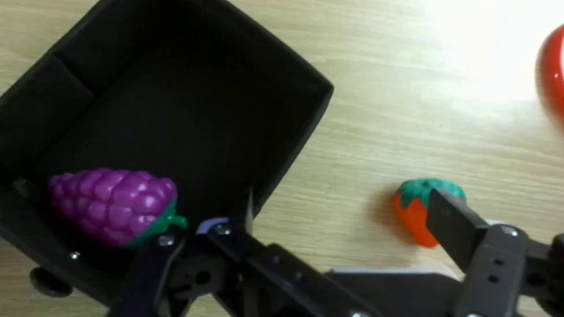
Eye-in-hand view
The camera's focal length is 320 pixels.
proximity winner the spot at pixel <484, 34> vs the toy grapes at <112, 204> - The toy grapes at <112, 204>
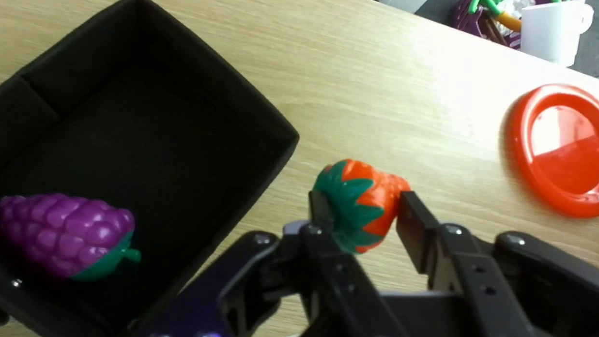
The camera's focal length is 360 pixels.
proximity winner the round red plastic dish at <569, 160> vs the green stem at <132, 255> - The green stem
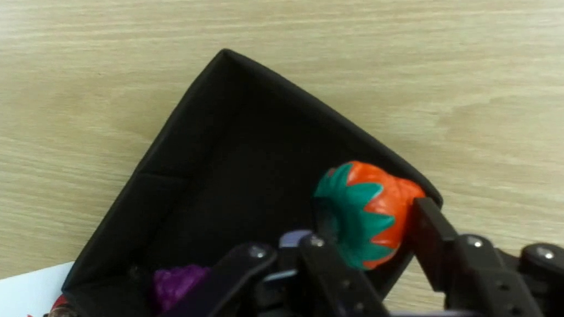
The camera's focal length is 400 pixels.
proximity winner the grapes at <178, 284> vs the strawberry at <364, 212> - The strawberry
